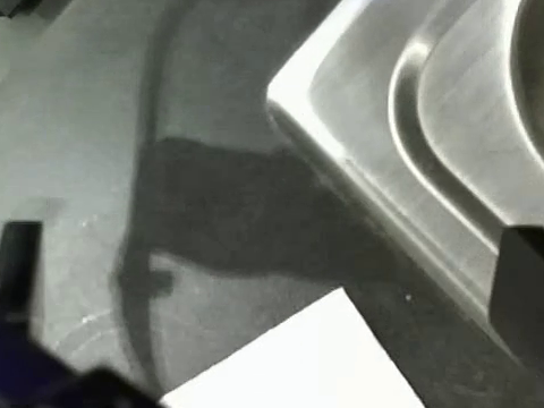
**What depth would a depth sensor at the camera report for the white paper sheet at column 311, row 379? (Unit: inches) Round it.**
10

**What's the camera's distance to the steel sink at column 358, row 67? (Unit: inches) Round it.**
9

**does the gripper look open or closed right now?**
it looks open, with dark parts set wide apart at the left and right edges.

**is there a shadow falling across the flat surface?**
yes, there's a dark shadow across it.

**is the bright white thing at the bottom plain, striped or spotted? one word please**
plain

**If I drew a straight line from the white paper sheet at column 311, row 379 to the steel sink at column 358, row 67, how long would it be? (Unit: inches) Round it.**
4

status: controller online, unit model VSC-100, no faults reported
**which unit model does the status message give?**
the status message gives the model as VSC-100.

